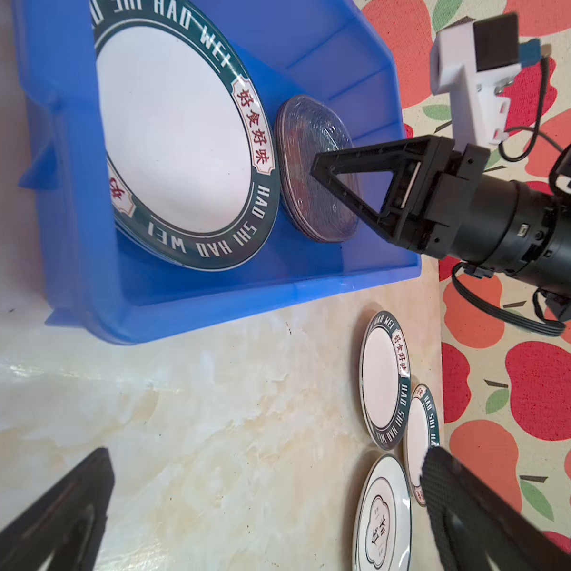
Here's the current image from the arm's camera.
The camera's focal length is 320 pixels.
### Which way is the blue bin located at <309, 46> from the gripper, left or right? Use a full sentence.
In this image, the blue bin sits on the gripper's right.

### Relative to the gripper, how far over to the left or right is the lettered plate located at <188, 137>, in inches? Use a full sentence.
Centering the tool tip on the lettered plate located at <188, 137> calls for a sideways translation of 2.2 in left.

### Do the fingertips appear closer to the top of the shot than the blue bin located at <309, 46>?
No.

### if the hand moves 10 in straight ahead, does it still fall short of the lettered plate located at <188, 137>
no

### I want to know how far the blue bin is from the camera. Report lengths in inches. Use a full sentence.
The z-distance from the camera to the blue bin is 12.6 in.

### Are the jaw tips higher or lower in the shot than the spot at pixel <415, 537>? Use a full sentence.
In the shot, the jaw tips appear higher than the spot at pixel <415, 537>.

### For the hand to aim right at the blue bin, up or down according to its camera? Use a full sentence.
To aim directly at the blue bin, the end effector must shift, in its own camera frame, up.

